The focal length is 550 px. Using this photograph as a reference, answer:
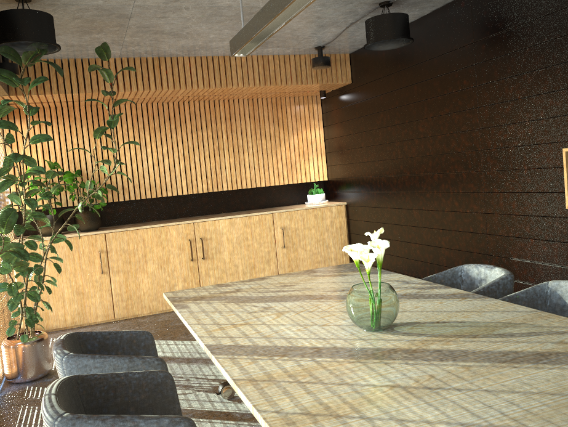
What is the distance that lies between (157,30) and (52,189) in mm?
2092

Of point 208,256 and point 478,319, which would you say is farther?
point 208,256

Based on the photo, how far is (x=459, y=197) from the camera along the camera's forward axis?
20.0 feet

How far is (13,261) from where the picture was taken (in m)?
6.09

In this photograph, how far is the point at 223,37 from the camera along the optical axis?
644 cm

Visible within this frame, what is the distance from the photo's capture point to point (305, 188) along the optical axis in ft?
30.7

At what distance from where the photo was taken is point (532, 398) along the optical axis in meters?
2.03

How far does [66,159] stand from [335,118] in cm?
414

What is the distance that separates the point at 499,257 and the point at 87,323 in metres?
5.35

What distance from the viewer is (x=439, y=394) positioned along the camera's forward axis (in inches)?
83.7

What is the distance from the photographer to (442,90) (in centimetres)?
617

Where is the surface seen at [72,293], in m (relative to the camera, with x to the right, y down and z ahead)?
(-2.86, 1.08, 7.36)

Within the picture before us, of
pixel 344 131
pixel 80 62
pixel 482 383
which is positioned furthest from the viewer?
pixel 344 131

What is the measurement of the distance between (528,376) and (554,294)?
175cm

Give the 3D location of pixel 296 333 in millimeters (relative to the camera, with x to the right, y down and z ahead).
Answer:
(69, 677, 3088)

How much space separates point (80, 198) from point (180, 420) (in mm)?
5963

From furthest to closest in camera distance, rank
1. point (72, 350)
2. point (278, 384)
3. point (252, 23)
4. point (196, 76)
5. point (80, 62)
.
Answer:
point (196, 76) → point (80, 62) → point (252, 23) → point (72, 350) → point (278, 384)

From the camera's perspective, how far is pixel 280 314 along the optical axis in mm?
3532

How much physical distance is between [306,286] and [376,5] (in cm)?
322

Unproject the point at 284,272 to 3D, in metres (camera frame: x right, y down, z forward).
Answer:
(0.01, 0.91, 8.42)

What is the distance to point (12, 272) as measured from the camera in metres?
6.92

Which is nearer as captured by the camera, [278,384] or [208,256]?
[278,384]

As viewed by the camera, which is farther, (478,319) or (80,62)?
(80,62)
